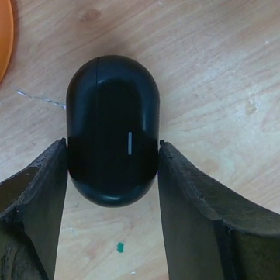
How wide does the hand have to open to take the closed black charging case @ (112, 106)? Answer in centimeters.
3.8
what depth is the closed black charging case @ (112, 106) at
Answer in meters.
0.133
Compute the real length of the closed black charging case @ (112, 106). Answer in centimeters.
6.3
